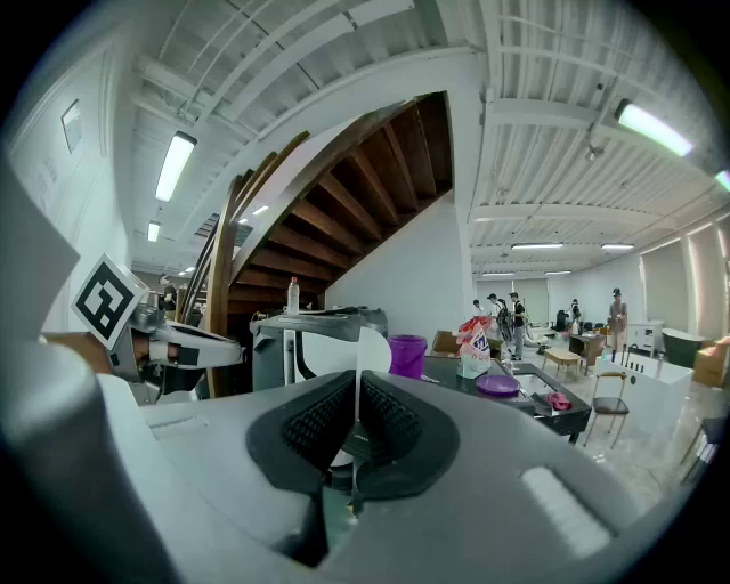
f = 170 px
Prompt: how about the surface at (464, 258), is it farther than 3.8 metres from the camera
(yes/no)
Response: No.

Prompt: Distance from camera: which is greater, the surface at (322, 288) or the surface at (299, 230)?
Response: The surface at (322, 288).

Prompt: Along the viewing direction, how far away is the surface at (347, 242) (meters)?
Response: Approximately 1.73 metres.

